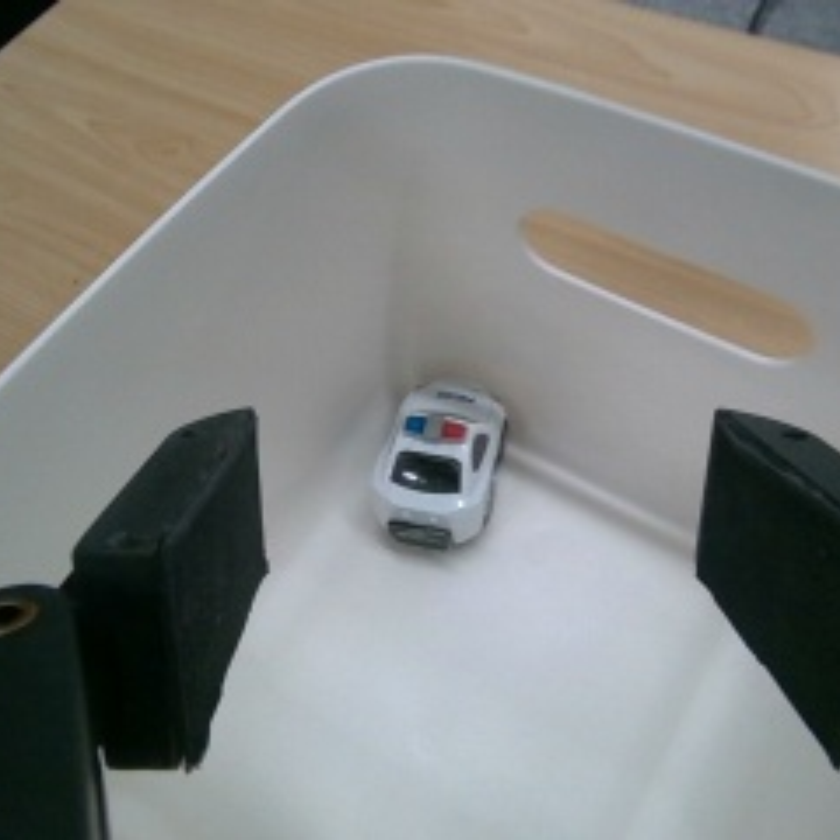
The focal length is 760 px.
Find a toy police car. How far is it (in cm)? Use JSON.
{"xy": [446, 446], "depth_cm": 25.3}
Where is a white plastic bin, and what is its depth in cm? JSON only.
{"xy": [502, 691], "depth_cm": 24.8}
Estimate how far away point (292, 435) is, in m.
0.252
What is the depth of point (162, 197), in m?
0.385
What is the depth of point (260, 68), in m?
0.426
